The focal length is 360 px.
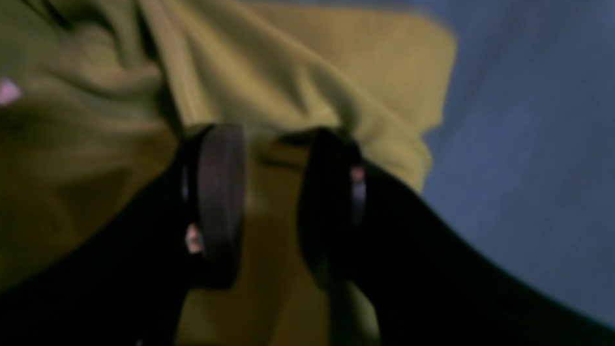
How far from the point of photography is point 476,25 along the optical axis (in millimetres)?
146

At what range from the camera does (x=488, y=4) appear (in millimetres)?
146

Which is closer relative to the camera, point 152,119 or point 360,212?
point 360,212

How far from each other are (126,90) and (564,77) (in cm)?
16.3

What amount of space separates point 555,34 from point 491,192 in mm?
64

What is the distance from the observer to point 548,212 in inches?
5.30

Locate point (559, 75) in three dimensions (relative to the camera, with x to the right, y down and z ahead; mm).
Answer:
(92, -36, 139)

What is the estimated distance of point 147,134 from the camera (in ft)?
0.440

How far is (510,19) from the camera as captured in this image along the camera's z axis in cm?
14.4

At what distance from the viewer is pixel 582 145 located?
0.135 meters

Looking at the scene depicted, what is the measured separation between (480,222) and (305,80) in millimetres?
83

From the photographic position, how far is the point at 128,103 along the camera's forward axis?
0.441 ft

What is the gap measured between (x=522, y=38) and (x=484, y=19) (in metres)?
0.016

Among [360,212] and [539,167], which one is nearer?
[360,212]

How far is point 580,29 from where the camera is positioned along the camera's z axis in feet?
0.456

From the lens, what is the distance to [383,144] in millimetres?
120

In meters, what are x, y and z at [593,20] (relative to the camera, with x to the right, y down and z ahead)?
(0.105, -0.056, 0.138)

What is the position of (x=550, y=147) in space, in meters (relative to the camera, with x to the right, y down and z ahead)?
(0.088, -0.009, 0.137)

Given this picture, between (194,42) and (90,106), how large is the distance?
5.0 centimetres

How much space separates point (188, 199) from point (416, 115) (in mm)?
83

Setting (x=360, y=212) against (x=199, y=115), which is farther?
(x=199, y=115)
